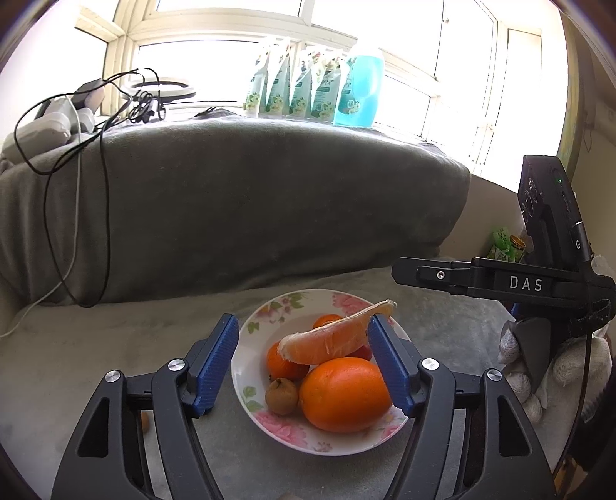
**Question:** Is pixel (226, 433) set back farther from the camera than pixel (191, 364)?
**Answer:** yes

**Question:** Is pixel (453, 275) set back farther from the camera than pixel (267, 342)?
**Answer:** no

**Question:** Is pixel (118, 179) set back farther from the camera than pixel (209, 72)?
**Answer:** no

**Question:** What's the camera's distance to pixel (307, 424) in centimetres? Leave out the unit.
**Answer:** 15.7

